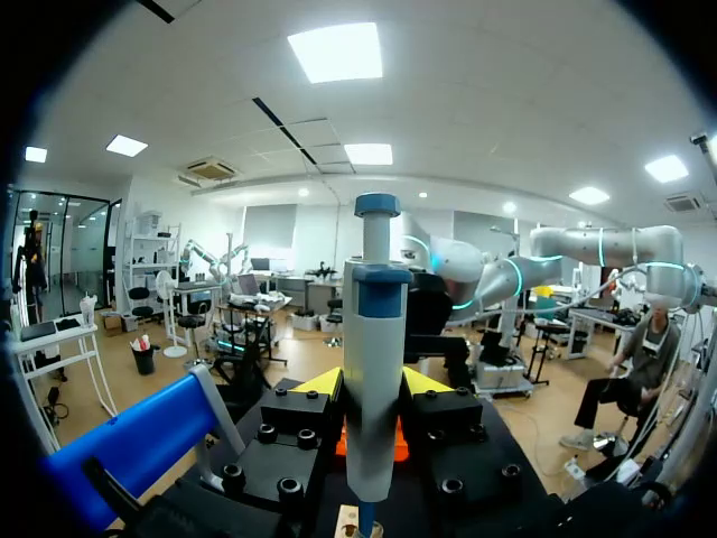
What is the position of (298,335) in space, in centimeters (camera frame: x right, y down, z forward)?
(-107.1, 83.0, 341.6)

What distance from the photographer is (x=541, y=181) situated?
2.69 m

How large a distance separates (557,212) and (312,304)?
17.045 ft

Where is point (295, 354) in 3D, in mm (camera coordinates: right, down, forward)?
(-907, 904, 2708)

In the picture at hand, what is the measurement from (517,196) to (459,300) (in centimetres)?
409.7

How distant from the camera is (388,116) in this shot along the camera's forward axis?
6.370ft

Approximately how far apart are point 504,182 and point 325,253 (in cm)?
396.1

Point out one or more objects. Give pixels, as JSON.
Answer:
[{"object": "pipette", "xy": [374, 380]}]

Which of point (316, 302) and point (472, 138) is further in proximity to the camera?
point (316, 302)

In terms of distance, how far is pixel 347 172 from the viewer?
359.0cm

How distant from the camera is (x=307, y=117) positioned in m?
1.95

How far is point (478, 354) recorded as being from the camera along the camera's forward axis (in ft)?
7.00

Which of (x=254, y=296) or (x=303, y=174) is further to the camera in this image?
(x=303, y=174)

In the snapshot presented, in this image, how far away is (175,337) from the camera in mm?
2090

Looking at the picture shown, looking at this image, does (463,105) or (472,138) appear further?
(472,138)

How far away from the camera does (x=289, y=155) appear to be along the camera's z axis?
287.8 cm

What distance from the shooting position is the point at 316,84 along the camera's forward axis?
1.44 metres

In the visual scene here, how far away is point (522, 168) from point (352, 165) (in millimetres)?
2509
